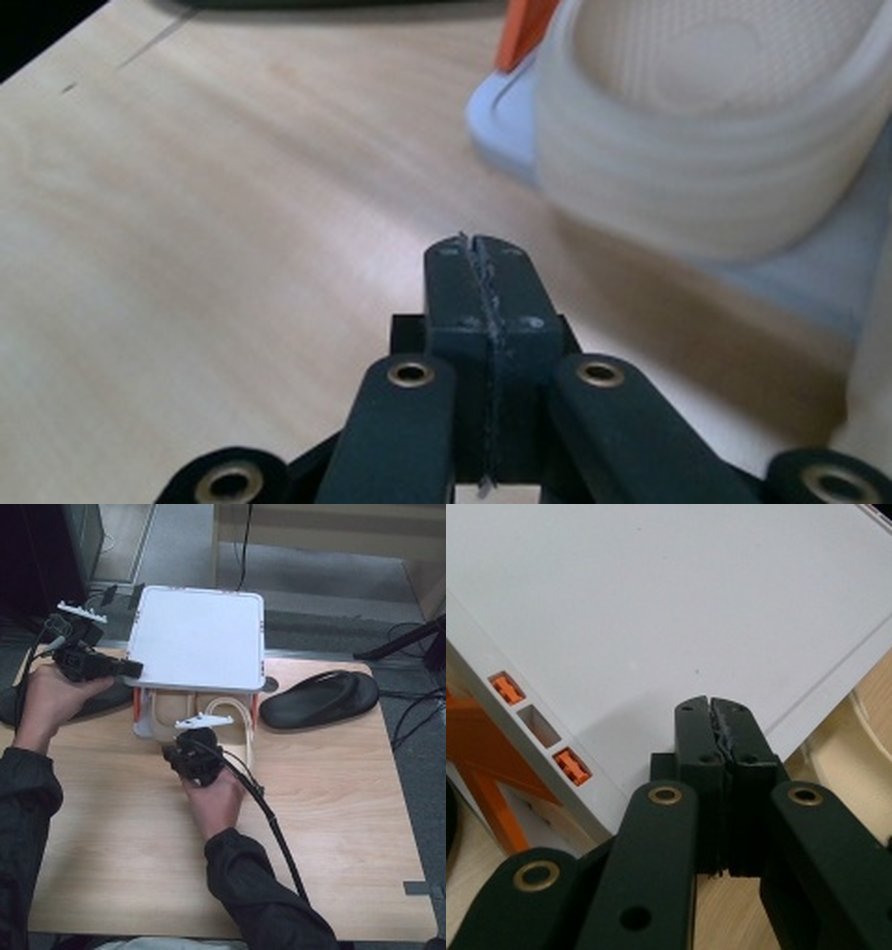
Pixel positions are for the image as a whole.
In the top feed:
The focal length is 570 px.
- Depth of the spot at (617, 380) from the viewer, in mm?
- 72 mm
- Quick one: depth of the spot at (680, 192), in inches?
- 5.3 in
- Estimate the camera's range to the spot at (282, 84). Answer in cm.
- 26.0 cm
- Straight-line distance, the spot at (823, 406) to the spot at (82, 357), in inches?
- 9.2 in
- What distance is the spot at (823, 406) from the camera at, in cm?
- 14.4 cm
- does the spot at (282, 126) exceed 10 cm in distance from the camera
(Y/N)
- Y
